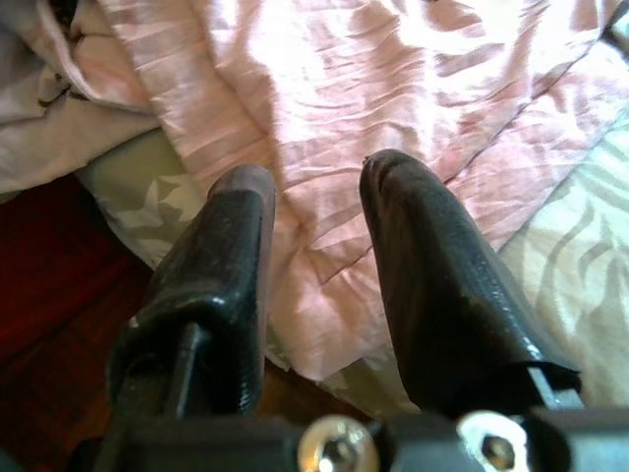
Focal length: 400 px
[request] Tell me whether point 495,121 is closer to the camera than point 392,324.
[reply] Nope.
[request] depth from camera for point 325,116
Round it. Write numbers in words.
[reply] Twenty-three centimetres.
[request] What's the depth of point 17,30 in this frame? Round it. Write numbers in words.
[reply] Twenty-six centimetres.
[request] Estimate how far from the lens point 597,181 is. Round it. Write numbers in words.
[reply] Twenty-three centimetres.
